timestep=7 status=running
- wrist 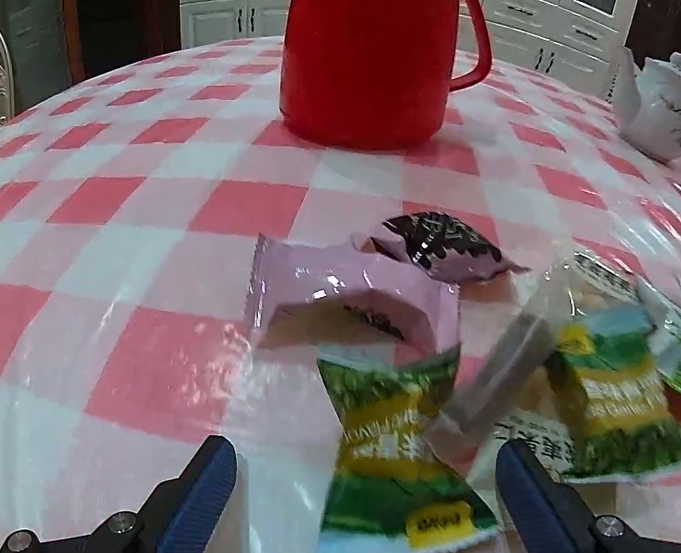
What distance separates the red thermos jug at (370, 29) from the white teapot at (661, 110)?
~41.9cm

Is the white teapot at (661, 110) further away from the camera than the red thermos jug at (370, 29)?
Yes.

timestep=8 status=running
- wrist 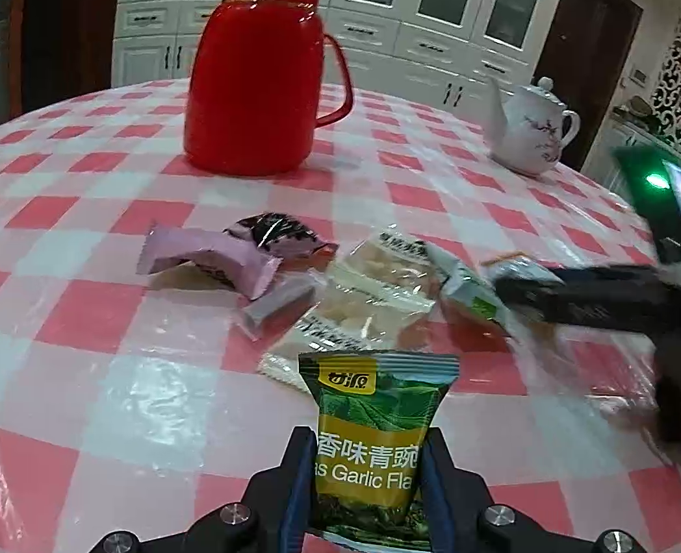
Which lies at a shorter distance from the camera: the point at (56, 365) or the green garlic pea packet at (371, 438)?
The green garlic pea packet at (371, 438) sits closer.

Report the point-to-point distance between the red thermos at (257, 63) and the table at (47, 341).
My estimate is 27.5cm.

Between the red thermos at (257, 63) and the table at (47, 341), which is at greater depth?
Looks like the red thermos.

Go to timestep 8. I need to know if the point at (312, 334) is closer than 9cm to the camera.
No.

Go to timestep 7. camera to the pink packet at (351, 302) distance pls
About 14.9cm from the camera.

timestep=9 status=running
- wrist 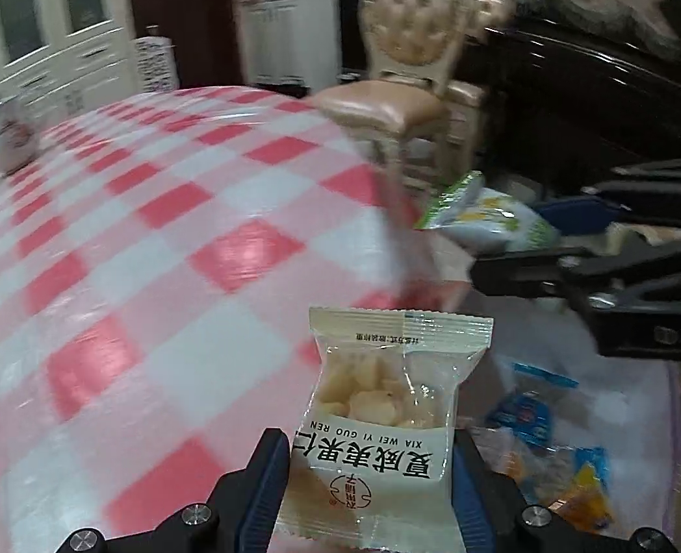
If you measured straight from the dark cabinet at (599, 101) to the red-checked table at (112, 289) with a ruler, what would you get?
It comes to 170.6cm.

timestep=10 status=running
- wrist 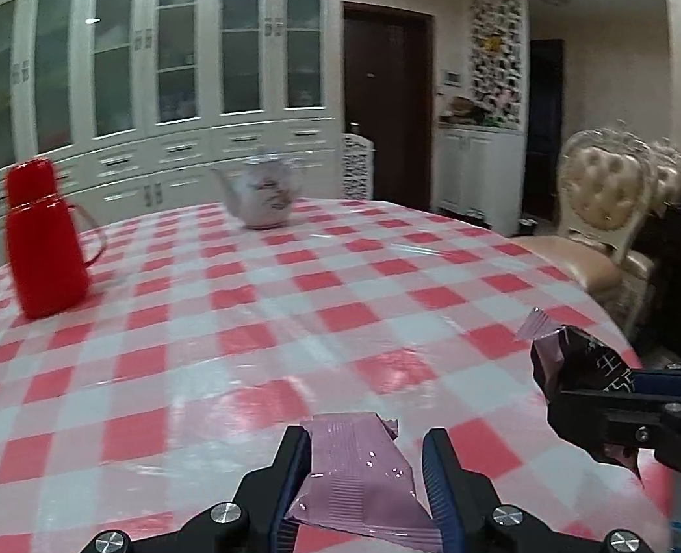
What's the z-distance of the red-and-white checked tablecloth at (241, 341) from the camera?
Around 39.1cm.

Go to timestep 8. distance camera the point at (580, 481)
Estimated at 15.9cm.

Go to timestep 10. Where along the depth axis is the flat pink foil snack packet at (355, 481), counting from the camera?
Its depth is about 9.0cm.

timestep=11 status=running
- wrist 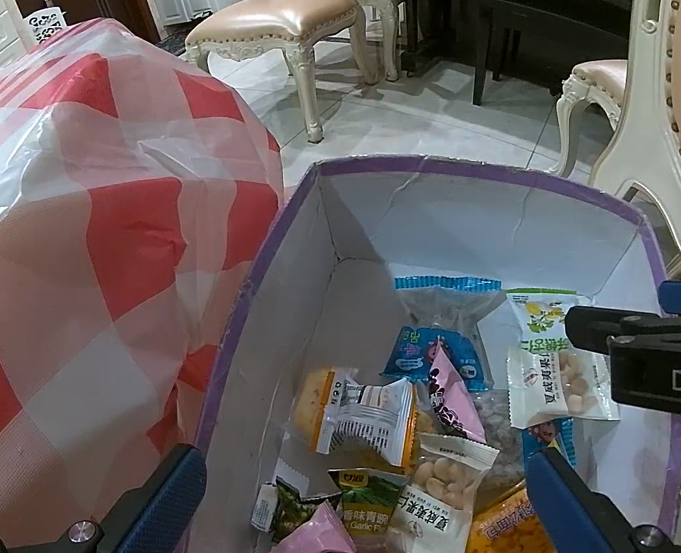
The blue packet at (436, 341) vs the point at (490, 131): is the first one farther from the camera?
No.

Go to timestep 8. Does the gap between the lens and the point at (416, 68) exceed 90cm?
Yes.

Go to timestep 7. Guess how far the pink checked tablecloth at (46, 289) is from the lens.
I'd estimate 16.6cm.

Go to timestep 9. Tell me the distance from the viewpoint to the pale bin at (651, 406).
Its depth is about 31.1cm.

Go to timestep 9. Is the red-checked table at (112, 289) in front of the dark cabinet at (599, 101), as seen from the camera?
Yes.

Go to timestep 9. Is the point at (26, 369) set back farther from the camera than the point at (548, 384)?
No.

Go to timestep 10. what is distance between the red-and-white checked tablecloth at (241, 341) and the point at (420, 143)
About 365.8cm, straight-line.

